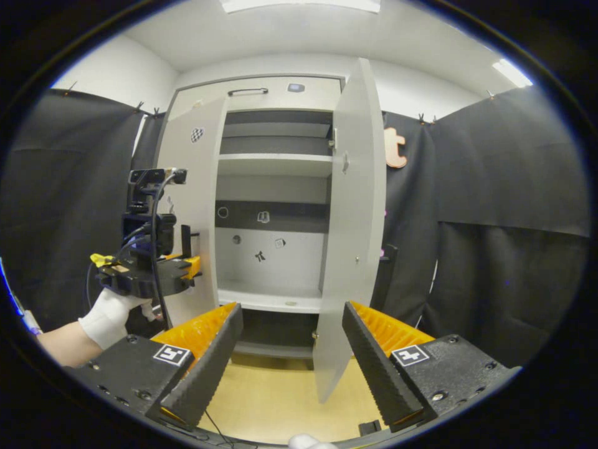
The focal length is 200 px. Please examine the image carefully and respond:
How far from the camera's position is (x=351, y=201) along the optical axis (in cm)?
25.8

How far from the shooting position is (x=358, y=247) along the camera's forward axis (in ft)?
0.72

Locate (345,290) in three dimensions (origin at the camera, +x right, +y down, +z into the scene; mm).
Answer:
(64, 103, 255)

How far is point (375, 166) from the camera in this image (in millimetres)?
170

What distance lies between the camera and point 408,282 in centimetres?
90.6

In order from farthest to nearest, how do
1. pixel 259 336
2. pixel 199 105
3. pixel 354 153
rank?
pixel 259 336 > pixel 199 105 > pixel 354 153

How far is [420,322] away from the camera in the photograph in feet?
2.92

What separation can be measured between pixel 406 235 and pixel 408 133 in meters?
0.62

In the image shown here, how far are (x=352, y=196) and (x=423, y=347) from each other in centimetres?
21.8

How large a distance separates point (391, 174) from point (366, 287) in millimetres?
883

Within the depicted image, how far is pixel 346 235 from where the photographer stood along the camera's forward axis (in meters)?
0.28

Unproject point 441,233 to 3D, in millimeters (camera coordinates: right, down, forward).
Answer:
(746, 47, 845)

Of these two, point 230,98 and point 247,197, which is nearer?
point 230,98

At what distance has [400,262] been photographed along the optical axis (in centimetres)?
90.8

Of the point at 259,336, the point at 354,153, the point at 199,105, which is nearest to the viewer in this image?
the point at 354,153

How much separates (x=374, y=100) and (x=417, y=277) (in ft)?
3.39

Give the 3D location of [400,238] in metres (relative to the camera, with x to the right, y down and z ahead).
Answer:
(0.509, 0.077, 0.908)

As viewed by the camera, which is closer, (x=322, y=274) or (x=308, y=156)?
(x=308, y=156)

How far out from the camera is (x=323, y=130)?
1.785ft

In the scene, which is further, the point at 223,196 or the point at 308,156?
the point at 223,196

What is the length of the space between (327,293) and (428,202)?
32.55 inches

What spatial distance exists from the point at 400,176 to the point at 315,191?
51.6 centimetres

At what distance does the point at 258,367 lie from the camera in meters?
0.48
